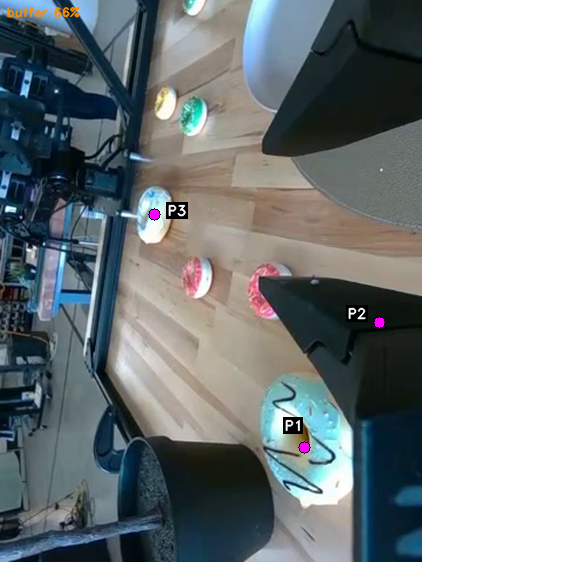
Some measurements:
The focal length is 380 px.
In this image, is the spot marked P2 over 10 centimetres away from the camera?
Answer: no
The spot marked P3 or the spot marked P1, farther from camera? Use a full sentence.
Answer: Looking at the spot marked P3 and the spot marked P1, the one further back is the spot marked P3.
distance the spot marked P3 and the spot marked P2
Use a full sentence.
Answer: A string stretched from the spot marked P3 to the spot marked P2 would measure 51.2 centimetres.
